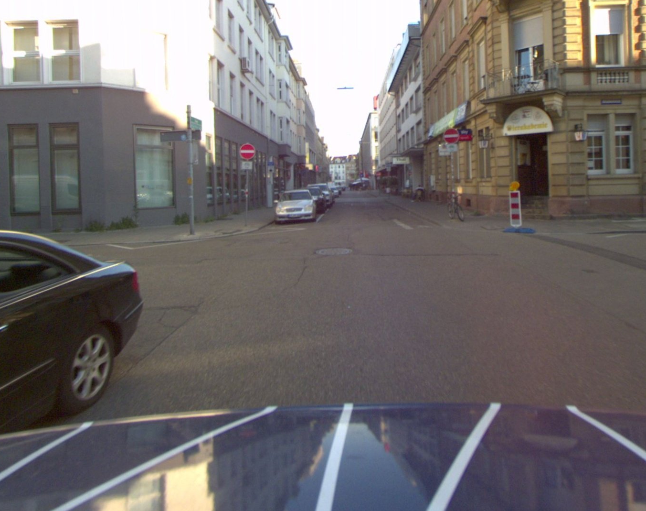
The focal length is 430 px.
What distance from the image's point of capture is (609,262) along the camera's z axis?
27.5 ft

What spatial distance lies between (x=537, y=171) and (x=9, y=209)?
64.8ft

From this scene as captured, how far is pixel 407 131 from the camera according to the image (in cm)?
4222

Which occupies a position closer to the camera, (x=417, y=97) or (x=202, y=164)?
(x=202, y=164)

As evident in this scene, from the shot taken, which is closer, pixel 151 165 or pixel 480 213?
pixel 151 165

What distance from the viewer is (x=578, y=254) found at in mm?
9298

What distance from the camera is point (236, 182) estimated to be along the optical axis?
2390cm

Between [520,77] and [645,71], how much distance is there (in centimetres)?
407

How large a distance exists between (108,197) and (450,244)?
11.9 metres

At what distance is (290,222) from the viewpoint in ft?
65.2

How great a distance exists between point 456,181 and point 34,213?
18.9 meters

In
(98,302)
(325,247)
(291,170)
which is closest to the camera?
(98,302)

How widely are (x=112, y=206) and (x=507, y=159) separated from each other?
14.6m

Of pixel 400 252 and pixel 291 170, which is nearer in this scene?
pixel 400 252

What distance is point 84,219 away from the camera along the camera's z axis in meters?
15.8

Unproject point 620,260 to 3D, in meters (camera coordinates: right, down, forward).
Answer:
(5.98, 0.11, 8.49)

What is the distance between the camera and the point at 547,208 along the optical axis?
15384 mm

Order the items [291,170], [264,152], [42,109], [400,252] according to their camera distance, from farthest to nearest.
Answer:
[291,170], [264,152], [42,109], [400,252]

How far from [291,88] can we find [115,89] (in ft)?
106

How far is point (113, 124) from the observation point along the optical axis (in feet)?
50.6

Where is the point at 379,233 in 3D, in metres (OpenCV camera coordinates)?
(1.84, -0.73, 13.79)

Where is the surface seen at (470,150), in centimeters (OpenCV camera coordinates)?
(744, -524, 2087)

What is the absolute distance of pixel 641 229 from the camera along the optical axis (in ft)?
42.0
